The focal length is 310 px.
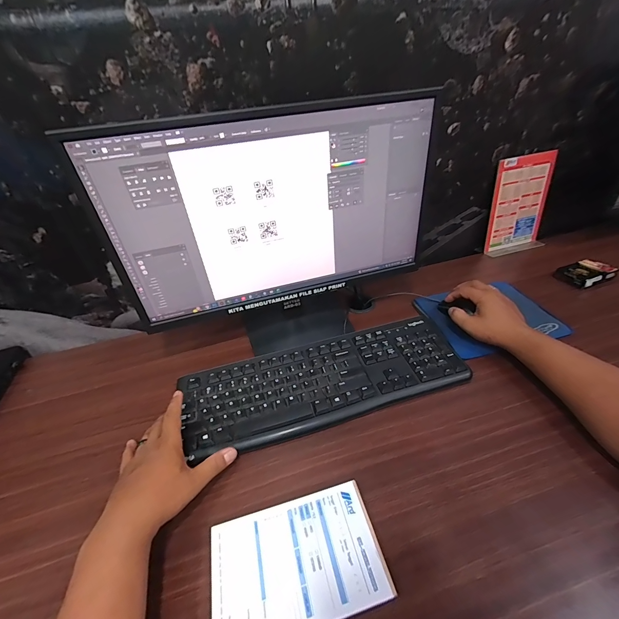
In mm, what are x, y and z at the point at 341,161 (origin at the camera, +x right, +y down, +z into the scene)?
(46, -214, 445)

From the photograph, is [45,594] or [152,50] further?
[152,50]

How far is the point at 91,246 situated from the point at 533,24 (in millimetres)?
856

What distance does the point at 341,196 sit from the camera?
47.5 centimetres

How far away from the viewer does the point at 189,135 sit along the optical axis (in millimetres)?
377

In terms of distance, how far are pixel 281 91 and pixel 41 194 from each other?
40.6 cm

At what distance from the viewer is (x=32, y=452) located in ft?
1.423

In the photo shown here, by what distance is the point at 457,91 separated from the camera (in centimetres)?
55.7

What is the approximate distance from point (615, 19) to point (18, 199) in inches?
41.51

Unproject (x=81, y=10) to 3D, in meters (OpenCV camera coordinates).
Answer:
(-0.282, -0.371, 0.379)

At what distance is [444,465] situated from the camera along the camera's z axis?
376 mm

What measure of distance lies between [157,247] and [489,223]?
0.724 meters

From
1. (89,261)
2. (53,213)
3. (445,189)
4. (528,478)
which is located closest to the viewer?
(528,478)

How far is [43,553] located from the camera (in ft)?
1.101

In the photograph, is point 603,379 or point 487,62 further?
point 487,62

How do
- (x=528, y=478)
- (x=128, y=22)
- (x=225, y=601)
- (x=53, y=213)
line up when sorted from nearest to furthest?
(x=225, y=601), (x=528, y=478), (x=128, y=22), (x=53, y=213)

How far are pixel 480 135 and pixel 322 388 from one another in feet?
1.949

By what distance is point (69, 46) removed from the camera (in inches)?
15.46

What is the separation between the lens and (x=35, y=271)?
1.751 feet

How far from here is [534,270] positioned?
0.778 m

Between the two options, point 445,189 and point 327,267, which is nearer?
point 327,267

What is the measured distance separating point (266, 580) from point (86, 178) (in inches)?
19.08

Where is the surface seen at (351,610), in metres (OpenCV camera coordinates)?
(0.038, 0.272, 0.277)
